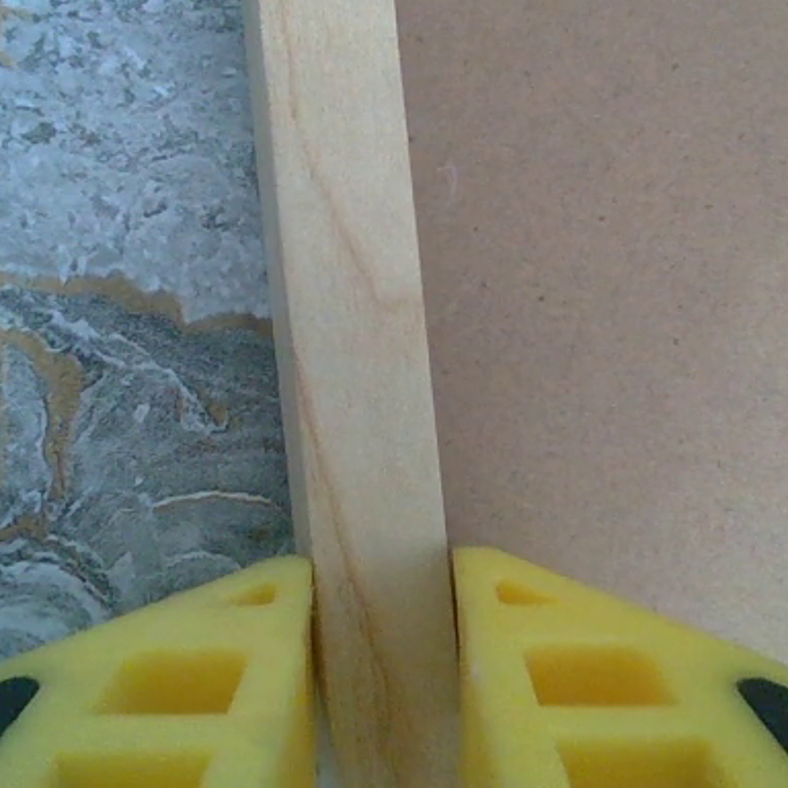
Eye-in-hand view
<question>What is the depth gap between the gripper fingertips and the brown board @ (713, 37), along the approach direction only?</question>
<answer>I'd say 48 mm.</answer>
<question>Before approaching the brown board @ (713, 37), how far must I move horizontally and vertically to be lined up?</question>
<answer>That's 46 mm to the right and 56 mm up.</answer>
